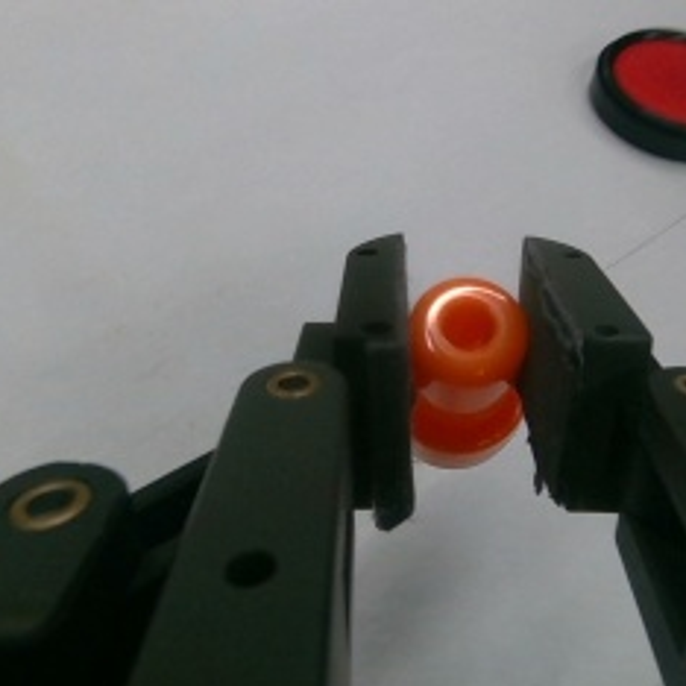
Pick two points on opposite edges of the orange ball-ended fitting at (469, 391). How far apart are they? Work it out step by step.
Real size: about 3.2 cm
Edge pixels: (469, 279), (469, 464)
Size in the image = 464 - 279 = 185 px
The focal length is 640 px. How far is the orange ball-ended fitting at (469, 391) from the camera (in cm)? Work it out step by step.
Distance = focal length * real size / size in the image = 640 * 3.2 / 185 = 11.1 cm
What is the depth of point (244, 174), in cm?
21.7
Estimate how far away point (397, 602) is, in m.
0.15
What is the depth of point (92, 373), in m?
0.17
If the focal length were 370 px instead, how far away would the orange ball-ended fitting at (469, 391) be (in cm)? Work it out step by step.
Distance = focal length * real size / size in the image = 370 * 3.2 / 185 = 6.4 cm
